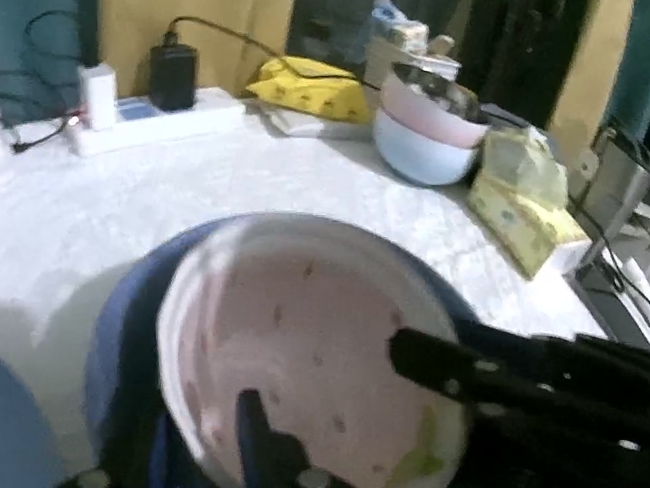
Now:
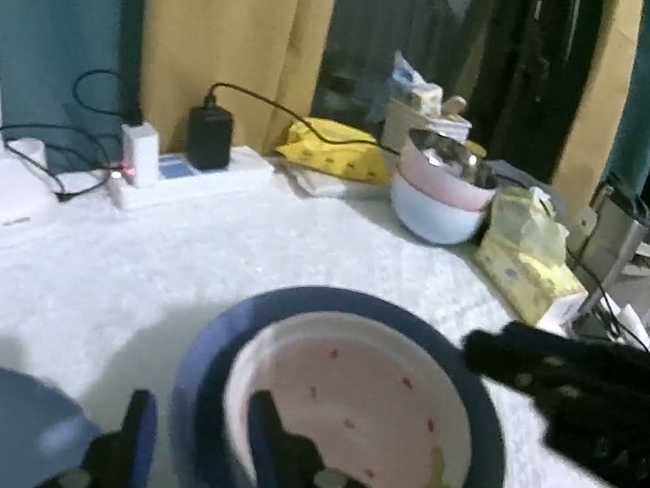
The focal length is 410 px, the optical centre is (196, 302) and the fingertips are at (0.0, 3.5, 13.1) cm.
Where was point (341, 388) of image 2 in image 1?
[312, 317]
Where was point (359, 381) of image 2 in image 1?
[335, 311]
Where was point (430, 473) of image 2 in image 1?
[416, 437]
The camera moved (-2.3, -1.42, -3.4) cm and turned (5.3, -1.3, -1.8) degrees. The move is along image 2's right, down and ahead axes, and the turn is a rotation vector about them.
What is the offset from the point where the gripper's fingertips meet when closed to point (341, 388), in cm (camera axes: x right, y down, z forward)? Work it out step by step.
In image 1: (312, 317)
Lens distortion: too large to triangulate
Estimated depth ≈ 21.8 cm
Right of the camera ≈ 8.2 cm
Down from the camera ≈ 4.9 cm
Offset = (right, down, depth) − fingertips = (8.2, 4.9, 21.8) − (0.0, 3.5, 13.1) = (8.2, 1.4, 8.7) cm
Is that point where the fingertips would close? no
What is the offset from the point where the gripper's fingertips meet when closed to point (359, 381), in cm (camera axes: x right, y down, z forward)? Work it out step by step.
In image 1: (335, 311)
Lens distortion: too large to triangulate
Estimated depth ≈ 21.4 cm
Right of the camera ≈ 9.1 cm
Down from the camera ≈ 4.4 cm
Offset = (right, down, depth) − fingertips = (9.1, 4.4, 21.4) − (0.0, 3.5, 13.1) = (9.1, 0.9, 8.3) cm
Is that point where the fingertips would close? no
